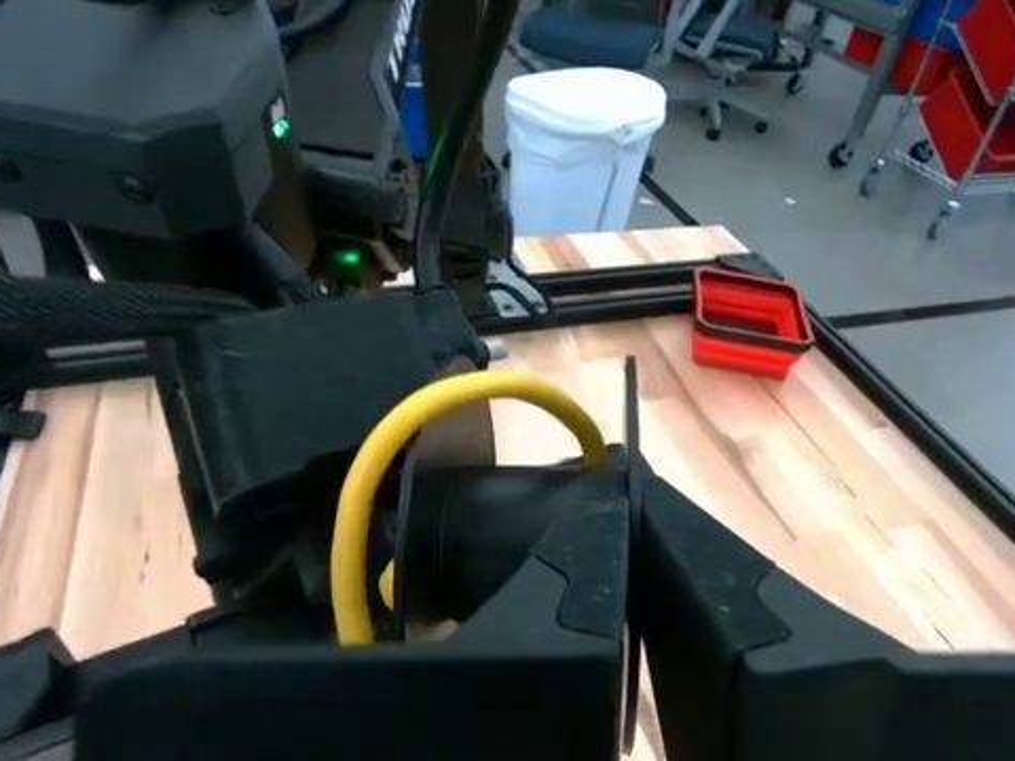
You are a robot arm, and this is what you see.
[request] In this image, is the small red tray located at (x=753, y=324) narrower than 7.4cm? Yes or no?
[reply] no
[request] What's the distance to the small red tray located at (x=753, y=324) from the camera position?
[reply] 71.6cm
